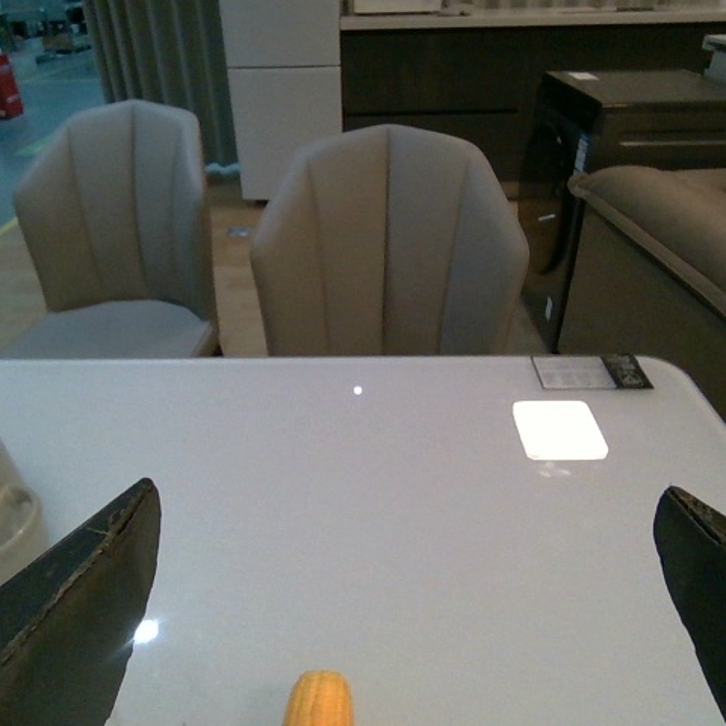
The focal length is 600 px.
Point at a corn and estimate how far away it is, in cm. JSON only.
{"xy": [318, 702], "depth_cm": 36.2}
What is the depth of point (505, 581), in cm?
51.2
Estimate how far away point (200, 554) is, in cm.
53.6
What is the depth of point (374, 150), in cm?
104.3
